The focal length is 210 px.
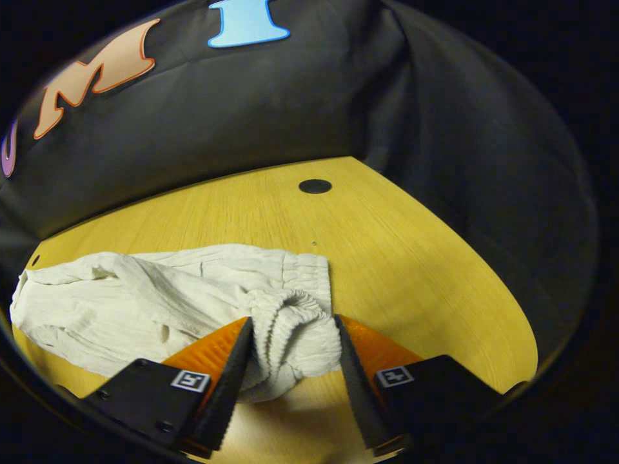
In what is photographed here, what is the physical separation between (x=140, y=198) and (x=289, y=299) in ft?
1.526

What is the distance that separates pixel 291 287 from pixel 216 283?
66mm

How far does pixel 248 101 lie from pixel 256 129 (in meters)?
0.065

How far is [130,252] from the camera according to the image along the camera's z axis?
21.3 centimetres

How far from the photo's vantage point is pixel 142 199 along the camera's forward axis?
14.30 inches

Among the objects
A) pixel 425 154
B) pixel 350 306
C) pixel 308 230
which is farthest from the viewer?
pixel 425 154

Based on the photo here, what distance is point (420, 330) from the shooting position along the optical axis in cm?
13.4

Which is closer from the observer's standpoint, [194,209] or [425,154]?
[194,209]

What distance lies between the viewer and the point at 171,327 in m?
0.119

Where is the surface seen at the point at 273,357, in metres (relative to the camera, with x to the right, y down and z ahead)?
(-0.021, 0.091, 0.107)

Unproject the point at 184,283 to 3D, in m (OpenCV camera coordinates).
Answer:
(-0.110, 0.052, 0.154)

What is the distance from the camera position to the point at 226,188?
35.0 centimetres

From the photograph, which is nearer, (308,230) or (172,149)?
(308,230)

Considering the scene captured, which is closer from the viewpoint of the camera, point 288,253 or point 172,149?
point 288,253

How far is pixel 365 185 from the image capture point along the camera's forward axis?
33.8 centimetres

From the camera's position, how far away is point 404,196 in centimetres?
30.9

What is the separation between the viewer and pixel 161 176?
341 mm

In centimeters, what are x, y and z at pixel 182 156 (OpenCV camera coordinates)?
(-24.4, -17.1, 32.5)

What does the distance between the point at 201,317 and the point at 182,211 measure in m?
0.235

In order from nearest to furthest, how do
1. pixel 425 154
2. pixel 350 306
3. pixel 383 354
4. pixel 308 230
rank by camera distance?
1. pixel 383 354
2. pixel 350 306
3. pixel 308 230
4. pixel 425 154

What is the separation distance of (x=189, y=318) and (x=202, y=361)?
0.073 m

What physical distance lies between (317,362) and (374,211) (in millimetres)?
224

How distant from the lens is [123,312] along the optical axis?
125mm
